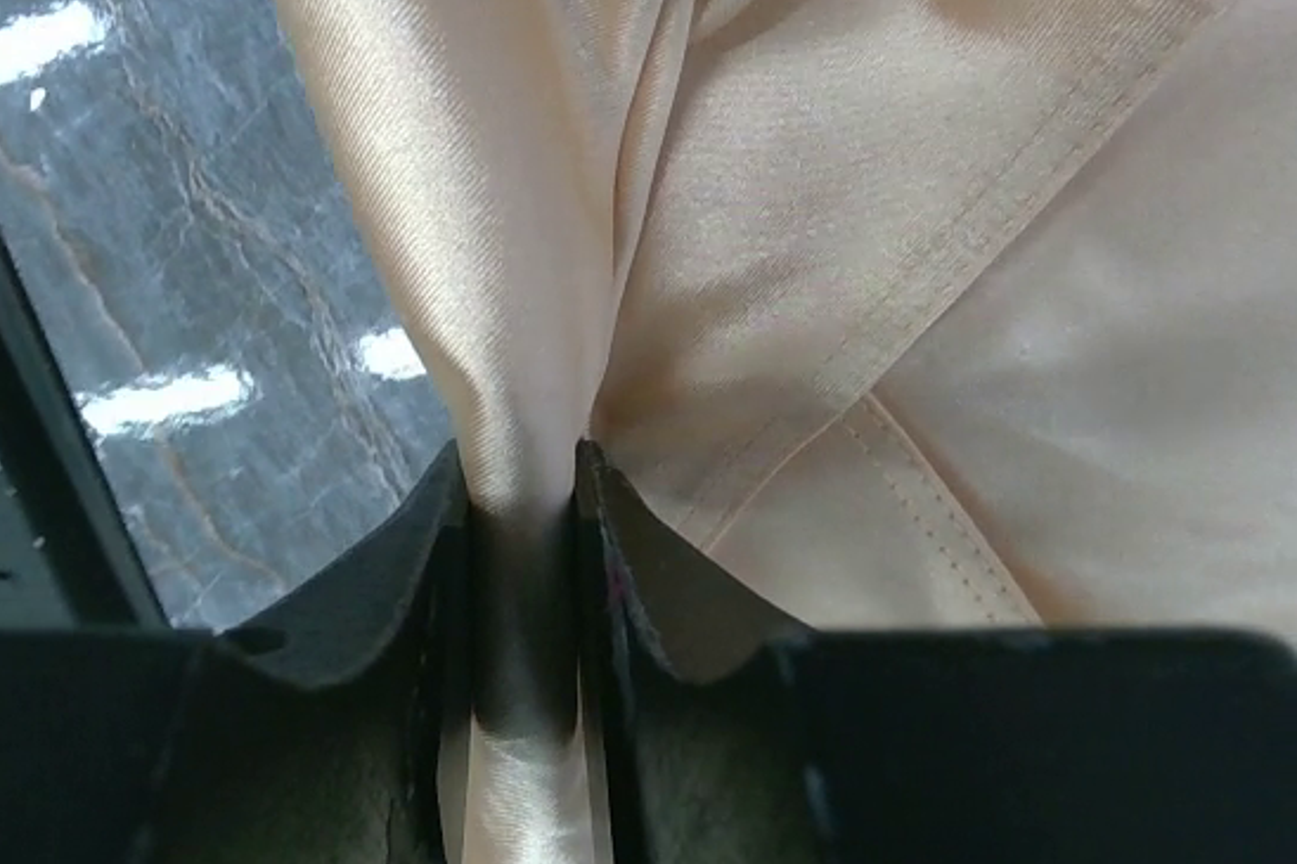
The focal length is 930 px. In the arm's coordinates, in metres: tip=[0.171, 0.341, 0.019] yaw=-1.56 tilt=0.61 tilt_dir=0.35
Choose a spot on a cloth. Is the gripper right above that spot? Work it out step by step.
Cloth: at (708, 181)
Going straight down, the gripper lands at: (526, 465)
Gap right in the image ≈ 0.026 m
Gap up in the image ≈ 0.046 m
Image right, in the arm's axes = (cos(yaw), sin(yaw)) = (cos(-1.56), sin(-1.56)) = (0.011, -1.000)
Image up, in the arm's axes = (-sin(yaw), cos(yaw)) = (1.000, 0.011)
Move = gap right × image right + gap up × image up = 0.026 × (0.011, -1.000) + 0.046 × (1.000, 0.011) = (0.046, -0.025) m
Target = tip + move = (0.171, 0.341) + (0.046, -0.025) = (0.217, 0.316) m
Distance to move = √(0.046² + (-0.025)²) = 0.052 m
Lined up (within 0.02 m)? 0.052 ≥ 0.02, so no
